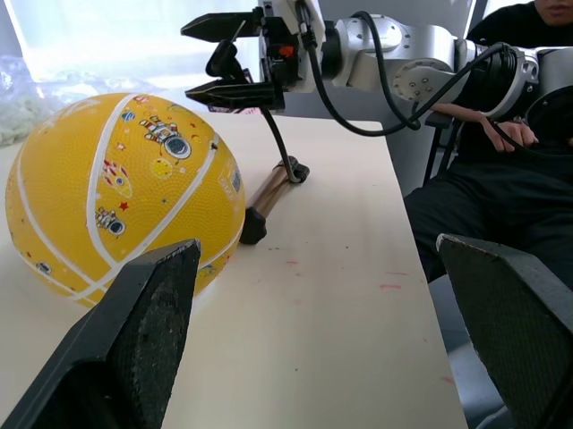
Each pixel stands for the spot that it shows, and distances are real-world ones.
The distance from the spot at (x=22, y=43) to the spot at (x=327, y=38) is 94.7cm.
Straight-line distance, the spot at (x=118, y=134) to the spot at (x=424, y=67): 26.3cm.
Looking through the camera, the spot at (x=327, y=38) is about 31.0cm away.
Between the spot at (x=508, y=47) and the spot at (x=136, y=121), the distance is 32.7cm.
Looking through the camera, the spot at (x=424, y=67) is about 31.6cm away.
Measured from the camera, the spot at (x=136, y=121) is 22.3cm away.
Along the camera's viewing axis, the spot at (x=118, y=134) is 21.6cm out.
